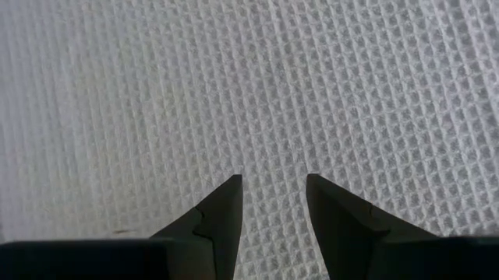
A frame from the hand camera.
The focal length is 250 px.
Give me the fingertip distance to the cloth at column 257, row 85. Around 65mm
